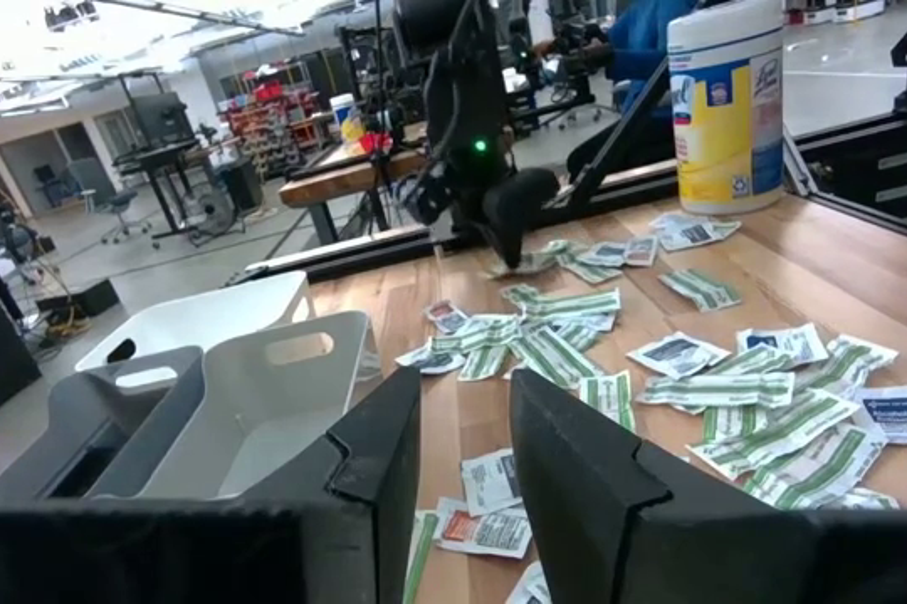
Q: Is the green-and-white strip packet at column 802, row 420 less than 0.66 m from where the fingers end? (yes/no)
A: Yes
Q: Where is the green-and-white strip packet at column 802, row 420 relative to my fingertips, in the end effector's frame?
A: 0.210 m to the right, 0.113 m down and 0.178 m forward
